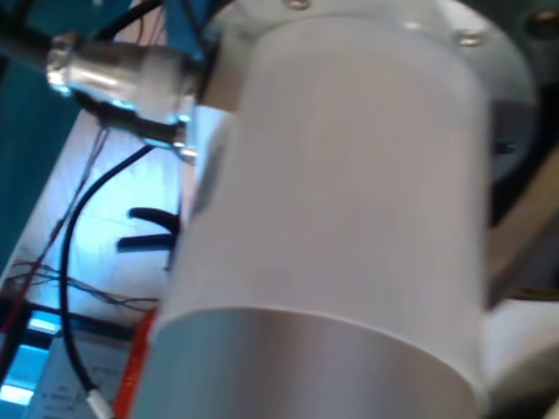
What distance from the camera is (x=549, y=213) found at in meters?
0.325

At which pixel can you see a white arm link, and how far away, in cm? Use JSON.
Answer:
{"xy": [340, 262], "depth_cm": 18.3}

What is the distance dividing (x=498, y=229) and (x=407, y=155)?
0.506ft

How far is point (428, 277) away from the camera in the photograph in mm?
190

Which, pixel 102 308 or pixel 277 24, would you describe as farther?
pixel 102 308

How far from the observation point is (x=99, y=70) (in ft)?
0.798

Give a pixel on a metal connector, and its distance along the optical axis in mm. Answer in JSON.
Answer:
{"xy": [123, 79], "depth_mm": 244}

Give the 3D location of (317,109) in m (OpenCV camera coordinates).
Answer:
(0.011, -0.028, 0.209)

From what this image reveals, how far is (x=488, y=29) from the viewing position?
229 mm

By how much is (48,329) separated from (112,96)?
101.69 inches

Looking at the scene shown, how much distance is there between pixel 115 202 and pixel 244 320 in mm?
1792

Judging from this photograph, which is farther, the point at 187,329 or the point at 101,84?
the point at 101,84

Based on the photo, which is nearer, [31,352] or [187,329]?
[187,329]

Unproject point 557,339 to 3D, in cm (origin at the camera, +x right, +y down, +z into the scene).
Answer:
(8.4, 3.9, 23.2)

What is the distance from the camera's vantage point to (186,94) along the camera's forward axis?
0.239 metres

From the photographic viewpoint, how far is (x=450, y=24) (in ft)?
0.758

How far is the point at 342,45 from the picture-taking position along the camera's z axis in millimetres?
223

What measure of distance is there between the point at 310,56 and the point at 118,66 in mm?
65

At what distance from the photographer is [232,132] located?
220 millimetres
